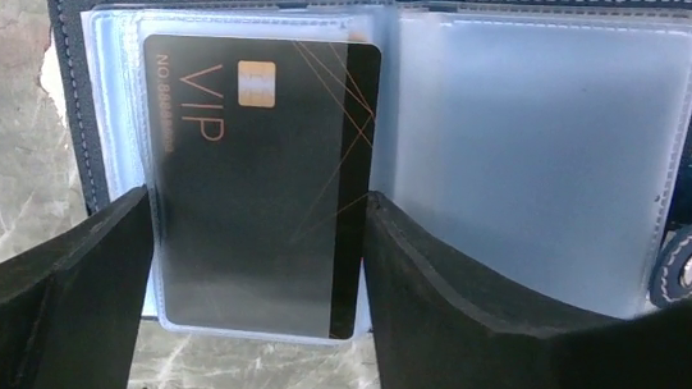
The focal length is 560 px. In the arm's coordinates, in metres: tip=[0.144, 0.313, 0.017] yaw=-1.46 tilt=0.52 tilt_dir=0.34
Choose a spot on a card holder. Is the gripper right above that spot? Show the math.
Card holder: at (548, 175)
Going straight down, the gripper lands at: (256, 201)
Gap right in the picture ≈ 0.070 m
Gap up in the picture ≈ 0.015 m
Picture right, in the arm's axes = (cos(yaw), sin(yaw)) = (cos(-1.46), sin(-1.46)) = (0.111, -0.994)
Picture up, in the arm's axes = (-sin(yaw), cos(yaw)) = (0.994, 0.111)
Move = gap right × picture right + gap up × picture up = 0.070 × (0.111, -0.994) + 0.015 × (0.994, 0.111) = (0.023, -0.068) m
Goal = tip + move = (0.144, 0.313) + (0.023, -0.068) = (0.167, 0.245) m
Distance to move = √(0.023² + (-0.068)²) = 0.072 m
Lined up (within 0.02 m)? 0.072 ≥ 0.02, so no
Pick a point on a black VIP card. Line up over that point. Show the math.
Black VIP card: at (261, 105)
Going straight down, the gripper lands at: (256, 201)
Gap right in the picture ≈ 0.003 m
Gap up in the picture ≈ 0.029 m
Picture right, in the arm's axes = (cos(yaw), sin(yaw)) = (cos(-1.46), sin(-1.46)) = (0.111, -0.994)
Picture up, in the arm's axes = (-sin(yaw), cos(yaw)) = (0.994, 0.111)
Move = gap right × picture right + gap up × picture up = 0.003 × (0.111, -0.994) + 0.029 × (0.994, 0.111) = (0.029, 0.000) m
Goal = tip + move = (0.144, 0.313) + (0.029, 0.000) = (0.173, 0.313) m
Distance to move = √(0.029² + 0.000²) = 0.029 m
Lined up before the move (within 0.02 m)? 0.029 ≥ 0.02, so no
